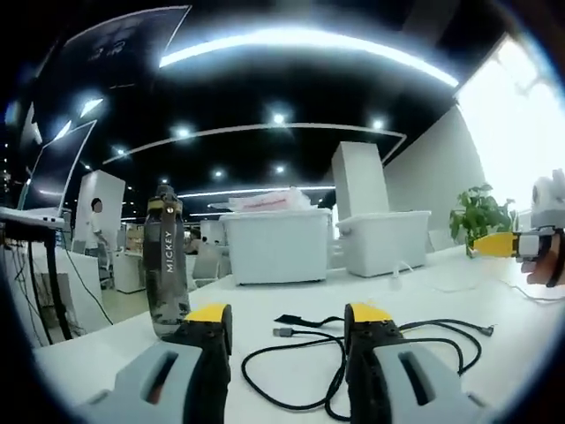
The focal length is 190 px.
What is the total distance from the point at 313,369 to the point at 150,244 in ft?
0.87

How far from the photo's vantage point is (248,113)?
2626 millimetres

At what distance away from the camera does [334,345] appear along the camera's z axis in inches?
8.34

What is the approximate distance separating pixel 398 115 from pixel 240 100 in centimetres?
256.5

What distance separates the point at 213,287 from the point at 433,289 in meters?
0.72

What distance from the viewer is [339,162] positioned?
3.28m

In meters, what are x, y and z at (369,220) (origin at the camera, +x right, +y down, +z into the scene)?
(0.301, 0.019, 0.652)

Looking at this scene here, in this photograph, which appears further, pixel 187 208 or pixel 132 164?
pixel 187 208

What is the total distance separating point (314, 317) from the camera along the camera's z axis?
0.34 metres

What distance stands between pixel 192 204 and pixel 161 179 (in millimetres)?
1559

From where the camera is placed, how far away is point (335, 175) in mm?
3568

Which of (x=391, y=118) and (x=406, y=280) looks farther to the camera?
(x=391, y=118)

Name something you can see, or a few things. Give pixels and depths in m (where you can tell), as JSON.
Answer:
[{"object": "dark bottle", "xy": [167, 261], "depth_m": 0.192}, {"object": "white bench", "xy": [459, 305]}]

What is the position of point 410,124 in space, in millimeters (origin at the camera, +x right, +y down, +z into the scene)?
(2187, -1634, 2522)

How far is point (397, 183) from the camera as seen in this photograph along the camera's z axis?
145.20 inches

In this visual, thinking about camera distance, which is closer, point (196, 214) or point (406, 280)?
point (406, 280)

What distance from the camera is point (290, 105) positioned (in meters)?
2.50

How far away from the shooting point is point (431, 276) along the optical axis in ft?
1.50
